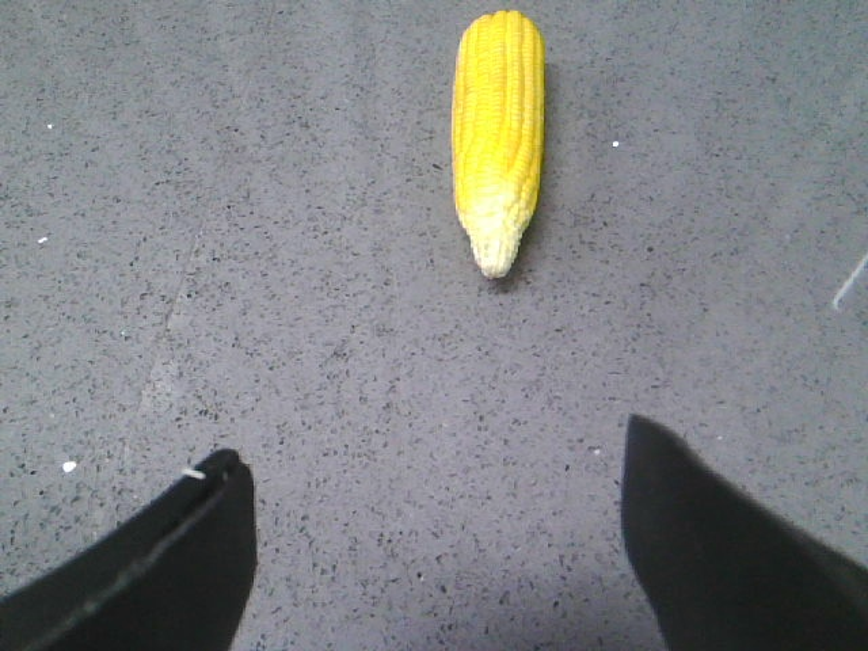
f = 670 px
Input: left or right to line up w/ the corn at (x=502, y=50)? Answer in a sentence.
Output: For alignment with the corn at (x=502, y=50), the direction of travel is right.
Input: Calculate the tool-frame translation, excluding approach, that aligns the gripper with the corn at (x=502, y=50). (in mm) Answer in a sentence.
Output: Aligning the claw with the corn at (x=502, y=50) in the tool frame takes 35 millimeters to the right and 75 millimeters up.
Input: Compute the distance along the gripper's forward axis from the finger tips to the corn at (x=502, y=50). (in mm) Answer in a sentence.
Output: Ignoring sideways offset, the corn at (x=502, y=50) is ahead of the fingertips along the gripper's axis by 298 millimeters.
